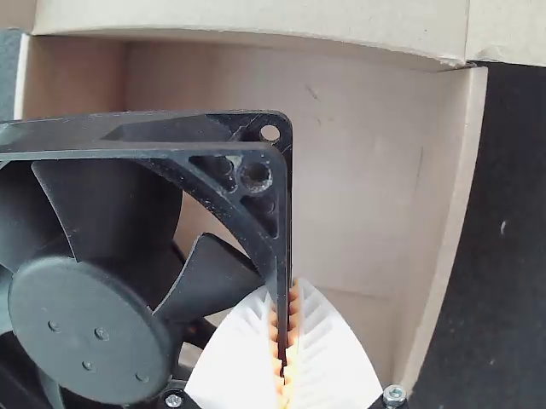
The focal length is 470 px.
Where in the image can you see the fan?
(128, 256)

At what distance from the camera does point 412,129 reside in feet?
0.723

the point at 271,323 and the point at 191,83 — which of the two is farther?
the point at 191,83

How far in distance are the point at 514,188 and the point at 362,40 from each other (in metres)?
0.135

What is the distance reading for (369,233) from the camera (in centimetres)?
24.0

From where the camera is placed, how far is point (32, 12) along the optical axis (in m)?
0.143

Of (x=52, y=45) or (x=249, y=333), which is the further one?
(x=52, y=45)

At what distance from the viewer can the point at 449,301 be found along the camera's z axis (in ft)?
0.787

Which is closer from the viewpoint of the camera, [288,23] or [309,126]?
[288,23]

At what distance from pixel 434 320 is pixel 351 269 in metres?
0.095

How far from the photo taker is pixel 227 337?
125 mm

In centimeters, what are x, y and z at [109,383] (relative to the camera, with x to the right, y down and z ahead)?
(-5.5, 5.5, 13.5)

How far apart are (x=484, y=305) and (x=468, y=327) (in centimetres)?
1.6

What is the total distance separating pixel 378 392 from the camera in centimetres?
10.5

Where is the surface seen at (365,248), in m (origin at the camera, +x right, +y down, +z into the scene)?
(0.045, 0.018, 0.242)

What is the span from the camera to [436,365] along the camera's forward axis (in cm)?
25.2

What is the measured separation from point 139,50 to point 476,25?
0.614ft

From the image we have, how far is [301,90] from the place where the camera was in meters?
0.229
